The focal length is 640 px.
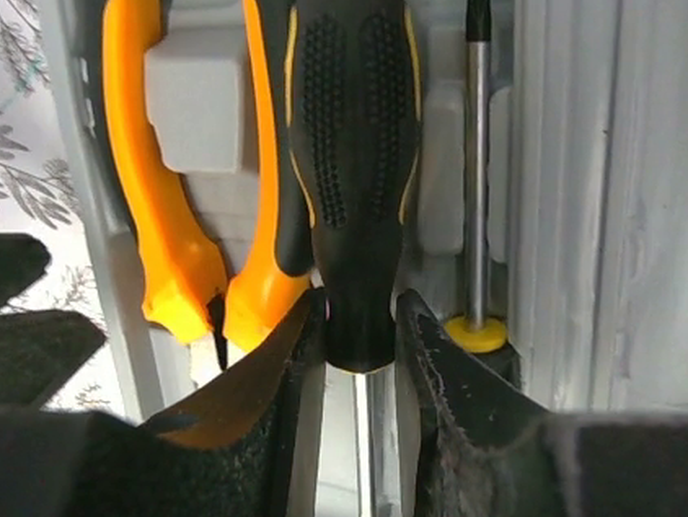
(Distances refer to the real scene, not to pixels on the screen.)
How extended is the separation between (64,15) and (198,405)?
11.2 centimetres

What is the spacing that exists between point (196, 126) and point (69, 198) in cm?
7.5

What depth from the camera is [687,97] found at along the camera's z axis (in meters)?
0.124

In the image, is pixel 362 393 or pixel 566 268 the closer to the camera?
pixel 566 268

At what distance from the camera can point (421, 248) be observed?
0.487ft

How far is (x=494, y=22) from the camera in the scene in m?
0.132

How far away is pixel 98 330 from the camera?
0.162 metres

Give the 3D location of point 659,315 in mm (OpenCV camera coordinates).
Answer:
(72, 13, 143)

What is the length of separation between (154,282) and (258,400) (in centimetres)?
9.0

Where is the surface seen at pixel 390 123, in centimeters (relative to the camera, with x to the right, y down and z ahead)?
(0.8, -2.4, 11.4)

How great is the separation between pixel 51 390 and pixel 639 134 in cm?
14.8

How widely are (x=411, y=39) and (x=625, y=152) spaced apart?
51 mm

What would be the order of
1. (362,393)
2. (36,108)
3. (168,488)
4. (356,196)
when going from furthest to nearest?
1. (36,108)
2. (362,393)
3. (356,196)
4. (168,488)

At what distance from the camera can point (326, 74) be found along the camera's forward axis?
11.2 cm

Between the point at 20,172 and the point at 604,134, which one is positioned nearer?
the point at 604,134

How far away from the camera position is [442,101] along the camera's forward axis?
0.445 ft

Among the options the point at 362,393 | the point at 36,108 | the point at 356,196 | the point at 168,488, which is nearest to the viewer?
the point at 168,488

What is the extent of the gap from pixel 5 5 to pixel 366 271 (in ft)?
0.453

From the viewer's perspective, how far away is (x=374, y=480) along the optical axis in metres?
0.172

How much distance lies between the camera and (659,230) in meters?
0.136

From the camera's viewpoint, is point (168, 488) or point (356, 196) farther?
point (356, 196)

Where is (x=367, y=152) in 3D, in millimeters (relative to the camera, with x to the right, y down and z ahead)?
(4, -20, 116)

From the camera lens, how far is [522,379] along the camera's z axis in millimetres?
139
